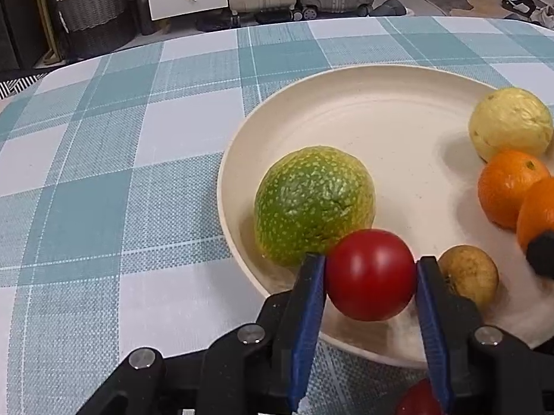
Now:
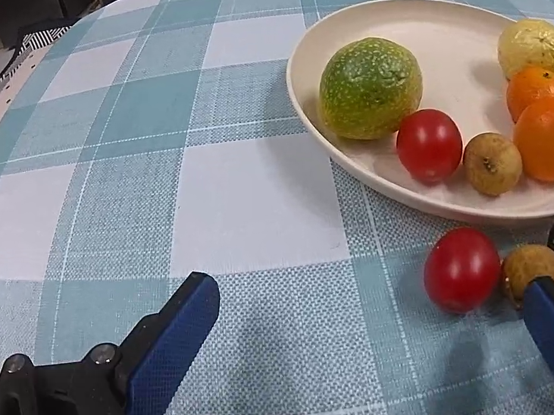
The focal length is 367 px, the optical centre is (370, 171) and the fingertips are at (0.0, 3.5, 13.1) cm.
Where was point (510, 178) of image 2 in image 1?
[484, 306]
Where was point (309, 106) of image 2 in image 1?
[246, 227]
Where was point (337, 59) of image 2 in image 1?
[269, 183]
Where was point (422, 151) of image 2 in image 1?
[362, 289]
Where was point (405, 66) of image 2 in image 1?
[351, 190]
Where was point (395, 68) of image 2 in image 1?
[338, 195]
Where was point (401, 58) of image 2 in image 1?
[346, 179]
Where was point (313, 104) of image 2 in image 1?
[251, 224]
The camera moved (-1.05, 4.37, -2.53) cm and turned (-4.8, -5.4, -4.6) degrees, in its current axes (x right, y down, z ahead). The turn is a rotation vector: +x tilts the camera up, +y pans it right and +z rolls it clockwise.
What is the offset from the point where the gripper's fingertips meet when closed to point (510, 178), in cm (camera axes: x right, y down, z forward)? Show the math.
In image 1: (484, 306)
Lens distortion: too large to triangulate
Depth ≈ 16.1 cm
Right of the camera ≈ 6.5 cm
Down from the camera ≈ 0.4 cm
From the fingertips = (right, down, depth) - fingertips = (6.5, 0.4, 16.1) - (0.0, 3.5, 13.1) = (6.5, -3.1, 3.0) cm
Between the fingers? no
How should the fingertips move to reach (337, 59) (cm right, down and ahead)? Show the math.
In image 1: (269, 183)
Lens distortion: small
Without the rotation = (269, 183) rotated by (4.8, 5.4, 4.6) degrees = (306, 146)
Shift in y = 146 - 59 = 87 px
Pixels from centre = 146 - 171 = -25 px
Depth = (focal length * move down - pixels from centre * move ahead) / shift = (367 * 4.37 - (-25) * (-2.53)) / 87 = (1603.79 - 63.25) / 87 = 1540.54 / 87 = 17.7 cm
Right of the camera ≈ -1.7 cm
Down from the camera ≈ -5.6 cm
From the fingertips = (right, down, depth) - fingertips = (-1.7, -5.6, 17.7) - (0.0, 3.5, 13.1) = (-1.7, -9.1, 4.6) cm
Between the fingers? no
